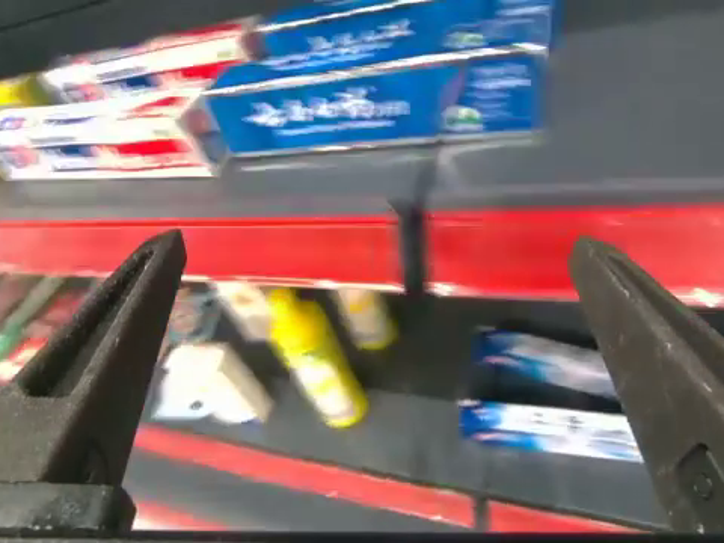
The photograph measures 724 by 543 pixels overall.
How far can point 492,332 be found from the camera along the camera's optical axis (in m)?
0.628

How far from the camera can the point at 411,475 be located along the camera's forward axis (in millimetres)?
578

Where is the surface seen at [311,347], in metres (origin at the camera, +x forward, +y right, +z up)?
(0.547, -0.057, -0.085)

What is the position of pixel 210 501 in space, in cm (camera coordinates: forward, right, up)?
(63.6, -20.0, -30.4)

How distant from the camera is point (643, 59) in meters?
0.269

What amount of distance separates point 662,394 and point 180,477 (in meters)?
0.704

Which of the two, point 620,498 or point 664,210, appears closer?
point 664,210

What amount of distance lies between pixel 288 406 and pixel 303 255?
45.9cm

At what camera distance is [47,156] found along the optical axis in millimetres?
343

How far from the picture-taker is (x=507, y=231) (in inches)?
8.83

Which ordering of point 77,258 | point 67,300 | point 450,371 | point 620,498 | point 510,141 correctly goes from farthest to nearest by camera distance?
point 67,300, point 450,371, point 620,498, point 77,258, point 510,141

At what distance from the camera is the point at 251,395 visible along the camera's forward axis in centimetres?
65.3

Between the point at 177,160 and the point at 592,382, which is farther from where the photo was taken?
the point at 592,382

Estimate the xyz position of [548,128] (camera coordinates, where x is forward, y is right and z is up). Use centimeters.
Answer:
(24.8, 9.1, 7.0)

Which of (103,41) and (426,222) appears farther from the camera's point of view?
(103,41)

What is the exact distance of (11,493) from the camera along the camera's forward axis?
61 millimetres

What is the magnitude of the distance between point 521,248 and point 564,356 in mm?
409

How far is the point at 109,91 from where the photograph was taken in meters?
0.405

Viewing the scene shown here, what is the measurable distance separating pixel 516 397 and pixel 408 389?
134 mm

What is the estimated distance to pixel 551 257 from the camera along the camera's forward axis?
8.77 inches

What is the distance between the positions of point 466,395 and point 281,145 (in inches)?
17.18

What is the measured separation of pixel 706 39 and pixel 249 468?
629mm

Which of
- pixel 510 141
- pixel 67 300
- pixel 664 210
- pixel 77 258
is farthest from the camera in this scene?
pixel 67 300
